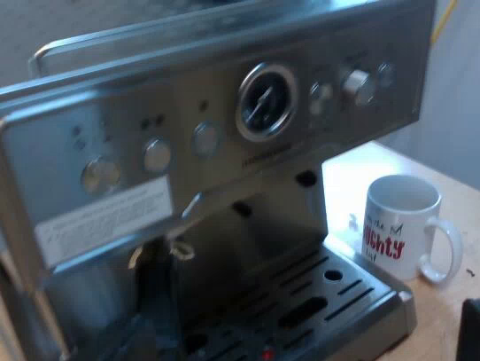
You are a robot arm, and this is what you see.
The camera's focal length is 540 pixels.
Splitting the photo down the middle, which half would be wrong to throw away if the part of the brushed-steel espresso machine at pixel [166, 144] is needed, right or left?
Answer:
left
If a lid made to fit the white mug were put over the round gauge, would it be too small?
Answer:
no
For someone facing the lens head-on, which arm, right or left, would have to reach across their body to touch the white mug?
Answer:
right
For someone facing the camera, would it be right to tell them the white mug is on their right compared to the round gauge?
Answer:
no
Suppose a robot drags the brushed-steel espresso machine at pixel [166, 144] a little to the right. Relative to the image, is that toward the centre or away from the centre?
Answer:
toward the centre
If a ripple spread out evenly in all directions from the camera, which object would it pass first, the round gauge or the white mug?
Answer:
the round gauge
